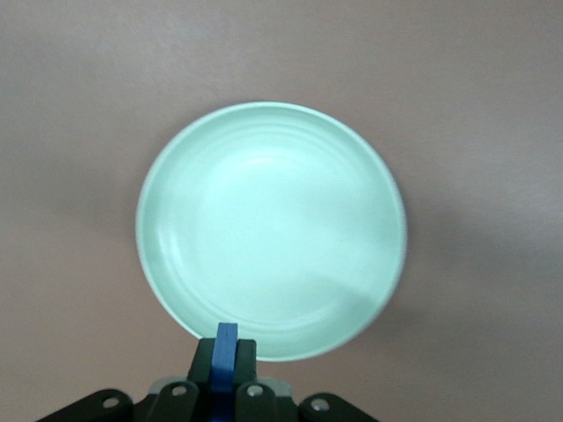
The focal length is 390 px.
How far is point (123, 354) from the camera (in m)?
0.36
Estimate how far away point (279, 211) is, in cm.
30.5
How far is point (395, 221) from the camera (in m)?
0.28
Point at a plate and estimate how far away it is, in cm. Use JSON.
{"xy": [271, 221], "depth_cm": 30.8}
